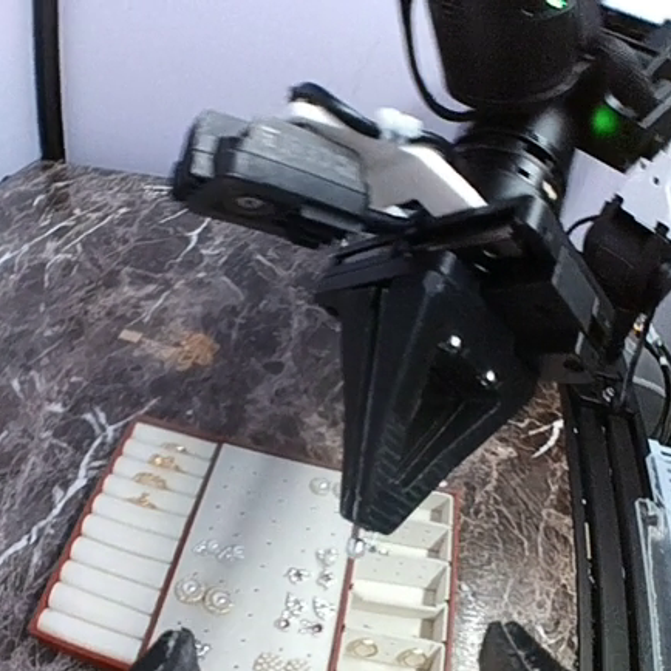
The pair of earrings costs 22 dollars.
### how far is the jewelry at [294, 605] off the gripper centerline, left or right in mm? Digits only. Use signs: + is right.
-21

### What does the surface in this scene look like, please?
It is a dark, marble-patterned surface with pale veins.

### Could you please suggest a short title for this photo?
Robot Sorting Jewelry

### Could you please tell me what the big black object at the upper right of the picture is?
It is a robot arm with a black gripper.

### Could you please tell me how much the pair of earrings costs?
The pair of earrings costs 22 dollars.

